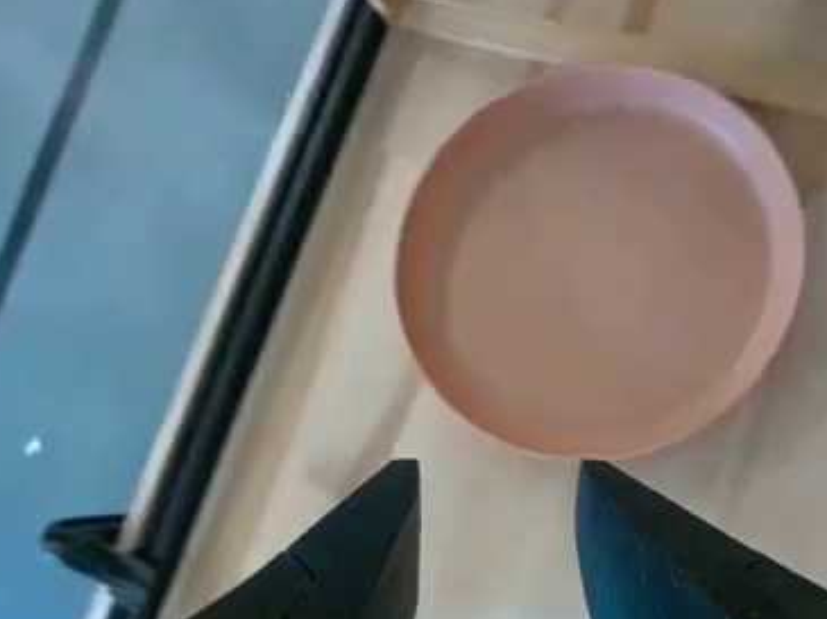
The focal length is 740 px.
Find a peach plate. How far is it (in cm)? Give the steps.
Pixel: (601, 259)
Edges: (397, 263), (805, 263)
Apparent size = 805 - 397 = 408 px
True size ≈ 18.7 cm
Depth = focal length * true size / apparent size = 740 * 18.7 / 408 = 33.9 cm
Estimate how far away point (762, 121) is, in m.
0.336
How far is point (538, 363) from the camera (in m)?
0.355
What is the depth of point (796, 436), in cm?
31.3
